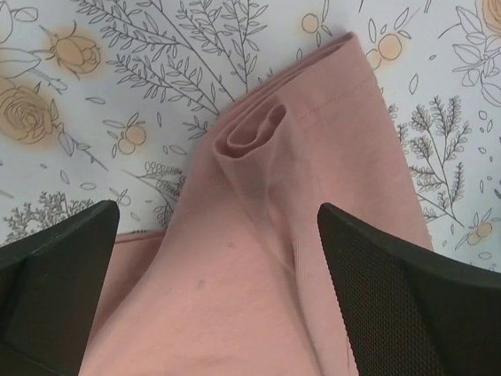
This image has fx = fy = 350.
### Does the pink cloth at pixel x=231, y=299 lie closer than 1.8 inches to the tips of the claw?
no

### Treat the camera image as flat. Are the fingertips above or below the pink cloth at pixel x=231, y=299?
above

